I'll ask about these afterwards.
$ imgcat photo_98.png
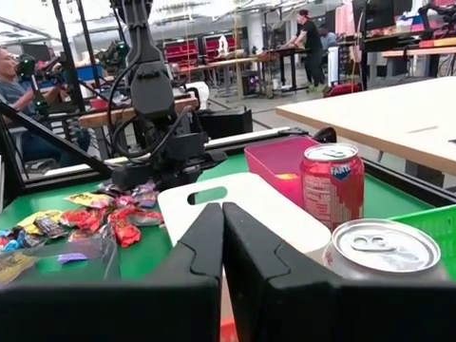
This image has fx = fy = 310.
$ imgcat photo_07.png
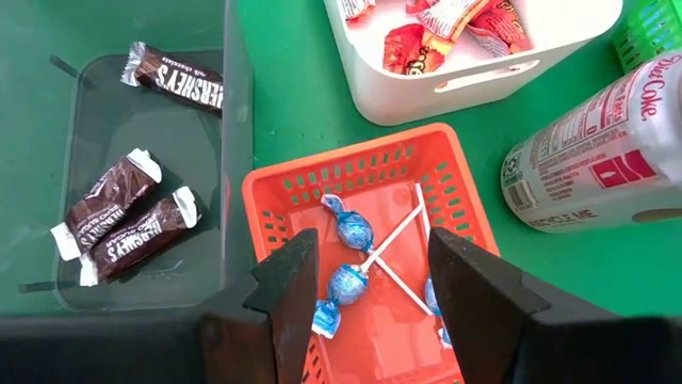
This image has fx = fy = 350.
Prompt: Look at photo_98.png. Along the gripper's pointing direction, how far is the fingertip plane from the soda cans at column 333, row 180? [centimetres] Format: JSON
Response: {"value_cm": 19.7}

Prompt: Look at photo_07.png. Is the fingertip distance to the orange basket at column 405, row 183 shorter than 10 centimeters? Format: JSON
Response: {"value": false}

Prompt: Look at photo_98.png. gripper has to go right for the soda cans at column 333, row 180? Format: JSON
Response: {"value": true}

